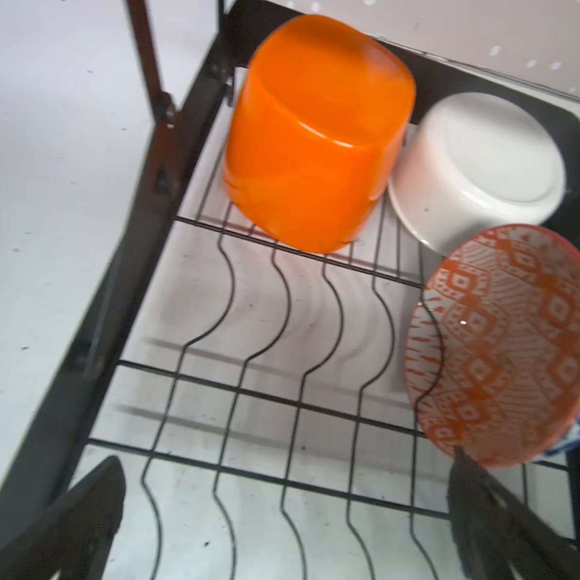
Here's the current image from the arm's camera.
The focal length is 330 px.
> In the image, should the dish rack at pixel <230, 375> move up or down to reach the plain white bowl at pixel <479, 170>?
Up
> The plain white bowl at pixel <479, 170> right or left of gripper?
Right
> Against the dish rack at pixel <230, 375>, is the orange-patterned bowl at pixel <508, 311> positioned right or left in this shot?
Right
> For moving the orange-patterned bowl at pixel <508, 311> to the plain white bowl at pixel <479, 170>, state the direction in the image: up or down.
Up
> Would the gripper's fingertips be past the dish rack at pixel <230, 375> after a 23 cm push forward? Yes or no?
Yes
